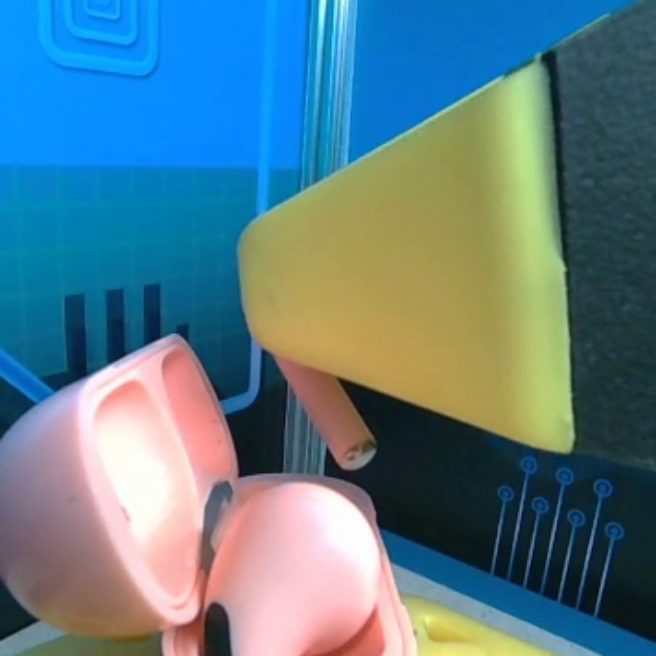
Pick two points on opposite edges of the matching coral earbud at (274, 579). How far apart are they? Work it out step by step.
Physical size ≈ 1.6 cm
Opposite edges: (211, 571), (376, 592)
Apparent size = √((376 − 211)² + (592 − 571)²) = 166 px
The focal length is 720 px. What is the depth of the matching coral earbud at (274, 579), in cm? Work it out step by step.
Distance from the camera = focal length × physical size / apparent size = 720 × 1.6 / 166 = 6.9 cm
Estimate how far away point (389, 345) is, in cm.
7.4
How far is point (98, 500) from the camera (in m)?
0.062
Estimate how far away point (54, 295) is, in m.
0.597
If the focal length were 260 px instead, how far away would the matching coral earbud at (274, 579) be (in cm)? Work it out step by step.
Distance from the camera = focal length × physical size / apparent size = 260 × 1.6 / 166 = 2.5 cm
